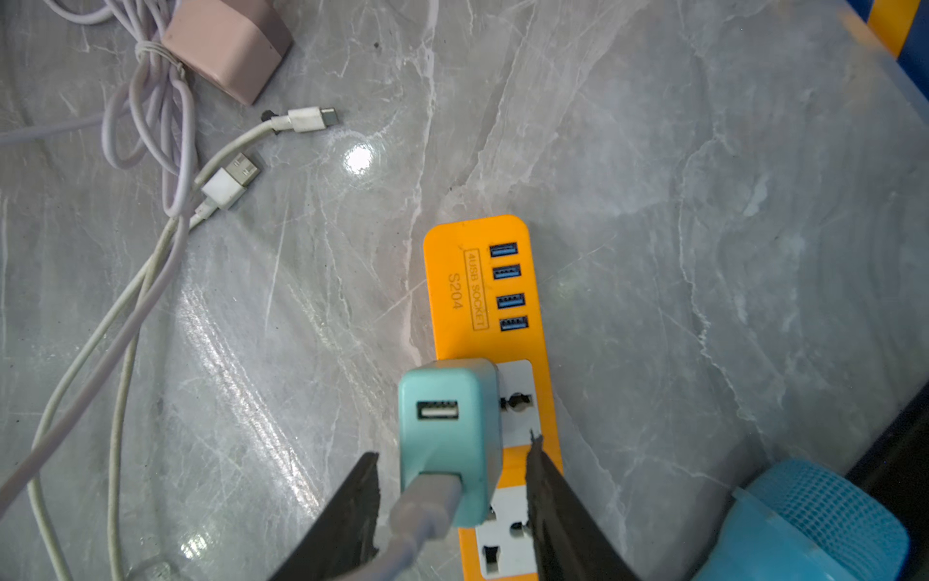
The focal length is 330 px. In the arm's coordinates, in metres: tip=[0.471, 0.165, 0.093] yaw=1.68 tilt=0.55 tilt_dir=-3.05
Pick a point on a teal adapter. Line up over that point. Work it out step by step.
Teal adapter: at (449, 418)
Where the gripper would land: (456, 469)
Offset right in the picture ≈ -0.002 m
Offset up in the picture ≈ 0.013 m
Picture right, in the arm's axes = (cos(yaw), sin(yaw)) = (cos(1.68), sin(1.68)) = (-0.109, 0.994)
Picture up, in the arm's axes = (-sin(yaw), cos(yaw)) = (-0.994, -0.109)
Move = offset right * picture right + offset up * picture up = -0.002 * (-0.109, 0.994) + 0.013 * (-0.994, -0.109) = (-0.013, -0.003) m
Target = tip + move = (0.471, 0.165) + (-0.013, -0.003) = (0.458, 0.162) m
Distance to move = sqrt((-0.013)^2 + (-0.003)^2) = 0.013 m
Lined up already (within 0.02 m)? 0.013 < 0.02, so yes
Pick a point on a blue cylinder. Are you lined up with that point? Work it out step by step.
Blue cylinder: at (813, 522)
Where the gripper would land: (456, 469)
Offset right in the picture ≈ 0.145 m
Offset up in the picture ≈ -0.036 m
Picture right, in the arm's axes = (cos(yaw), sin(yaw)) = (cos(1.68), sin(1.68)) = (-0.109, 0.994)
Picture up, in the arm's axes = (-sin(yaw), cos(yaw)) = (-0.994, -0.109)
Move = offset right * picture right + offset up * picture up = 0.145 * (-0.109, 0.994) + (-0.036) * (-0.994, -0.109) = (0.020, 0.148) m
Target = tip + move = (0.471, 0.165) + (0.020, 0.148) = (0.491, 0.313) m
Distance to move = sqrt(0.020^2 + 0.148^2) = 0.149 m
Lined up (within 0.02 m)? 0.149 >= 0.02, so no
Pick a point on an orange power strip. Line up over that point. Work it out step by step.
Orange power strip: at (452, 301)
Where the gripper would land: (456, 469)
Offset right in the picture ≈ -0.002 m
Offset up in the picture ≈ 0.046 m
Picture right, in the arm's axes = (cos(yaw), sin(yaw)) = (cos(1.68), sin(1.68)) = (-0.109, 0.994)
Picture up, in the arm's axes = (-sin(yaw), cos(yaw)) = (-0.994, -0.109)
Move = offset right * picture right + offset up * picture up = -0.002 * (-0.109, 0.994) + 0.046 * (-0.994, -0.109) = (-0.046, -0.007) m
Target = tip + move = (0.471, 0.165) + (-0.046, -0.007) = (0.425, 0.158) m
Distance to move = sqrt((-0.046)^2 + (-0.007)^2) = 0.047 m
Lined up already (within 0.02 m)? 0.047 >= 0.02, so no
